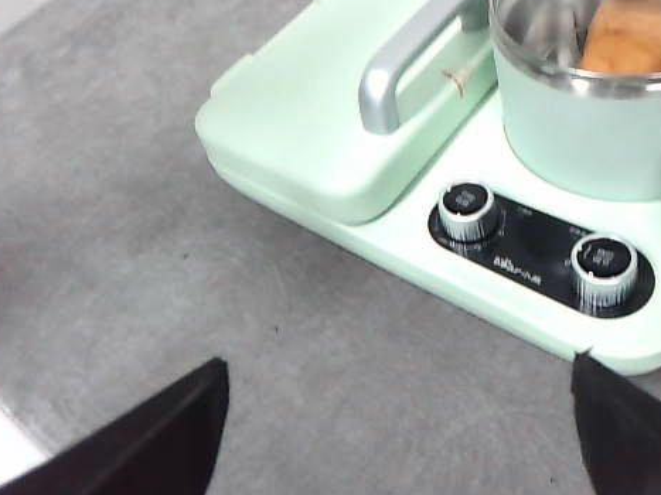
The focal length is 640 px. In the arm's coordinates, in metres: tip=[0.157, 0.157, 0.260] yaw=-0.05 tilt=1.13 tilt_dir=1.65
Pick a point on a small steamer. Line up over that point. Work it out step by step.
Small steamer: pixel (600, 135)
Spot straight below the gripper: below the image
Error right in the image ≈ 0.073 m
Error up in the image ≈ 0.198 m
Image right, in the arm's axes = (cos(yaw), sin(yaw)) = (cos(-0.05), sin(-0.05)) = (0.999, -0.050)
Image up, in the arm's axes = (-sin(yaw), cos(yaw)) = (0.050, 0.999)
Move = error right * image right + error up * image up = 0.073 * (0.999, -0.050) + 0.198 * (0.050, 0.999) = (0.083, 0.194) m
Goal = tip + move = (0.157, 0.157) + (0.083, 0.194) = (0.240, 0.351) m
Length of the move = sqrt(0.083^2 + 0.194^2) = 0.211 m
Lined up already (within 0.02 m)? 0.211 >= 0.02, so no
